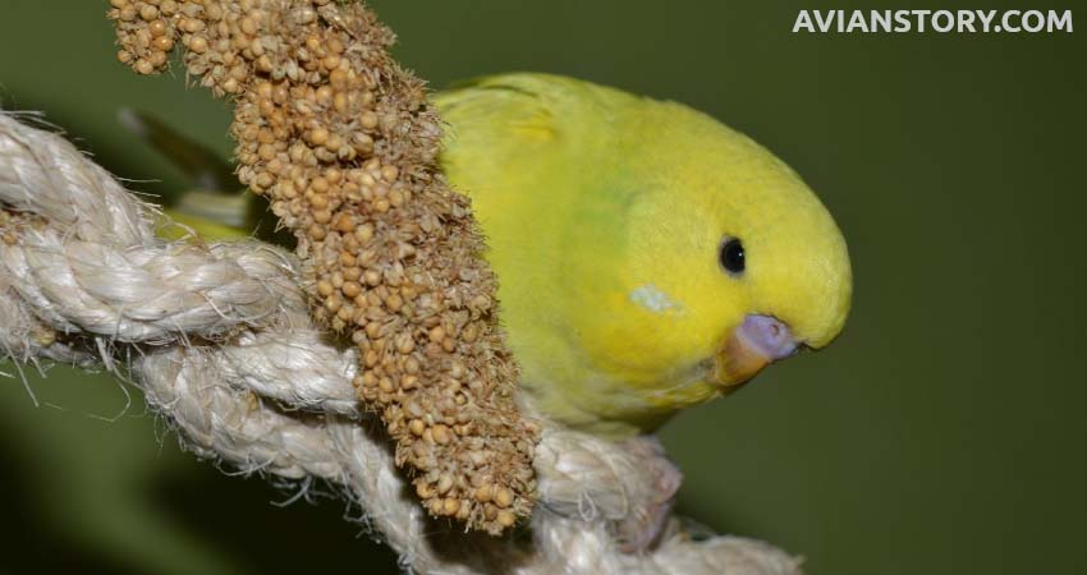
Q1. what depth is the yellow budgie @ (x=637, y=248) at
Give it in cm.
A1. The camera is 18 centimeters from the yellow budgie @ (x=637, y=248).

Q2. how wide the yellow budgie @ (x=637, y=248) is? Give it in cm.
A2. Probably around 5 centimeters.

